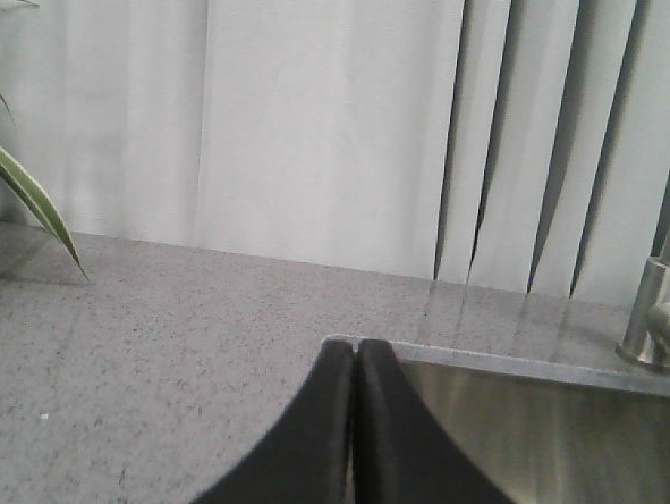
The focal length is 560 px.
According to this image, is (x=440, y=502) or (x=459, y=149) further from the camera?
(x=459, y=149)

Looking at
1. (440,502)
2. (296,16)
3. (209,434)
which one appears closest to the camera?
(440,502)

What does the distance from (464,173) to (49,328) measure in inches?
16.67

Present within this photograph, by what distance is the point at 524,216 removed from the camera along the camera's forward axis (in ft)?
1.972

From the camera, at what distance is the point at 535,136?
1.939ft

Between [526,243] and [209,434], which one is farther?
[526,243]

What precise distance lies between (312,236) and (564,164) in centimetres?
28.1

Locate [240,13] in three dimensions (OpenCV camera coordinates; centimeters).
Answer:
(-9.4, -24.0, 55.6)

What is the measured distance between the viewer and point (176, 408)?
0.354m

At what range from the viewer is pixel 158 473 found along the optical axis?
0.987 feet

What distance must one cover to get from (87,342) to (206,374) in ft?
0.310

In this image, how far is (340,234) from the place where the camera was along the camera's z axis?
2.082 ft

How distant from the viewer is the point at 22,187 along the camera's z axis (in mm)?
437

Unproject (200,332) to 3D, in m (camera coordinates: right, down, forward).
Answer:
(-0.107, 0.063, 0.451)

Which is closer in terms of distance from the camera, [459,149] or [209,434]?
[209,434]

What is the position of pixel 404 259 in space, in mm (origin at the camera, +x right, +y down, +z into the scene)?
(78, 8, 641)

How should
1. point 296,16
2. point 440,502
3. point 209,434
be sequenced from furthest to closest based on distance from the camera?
point 296,16 → point 209,434 → point 440,502

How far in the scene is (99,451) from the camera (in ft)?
1.014

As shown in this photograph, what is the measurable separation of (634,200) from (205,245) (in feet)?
1.508

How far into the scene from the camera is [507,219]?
1.991 feet

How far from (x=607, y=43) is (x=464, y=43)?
14.0cm

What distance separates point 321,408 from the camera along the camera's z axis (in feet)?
0.294

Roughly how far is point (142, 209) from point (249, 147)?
0.466 feet
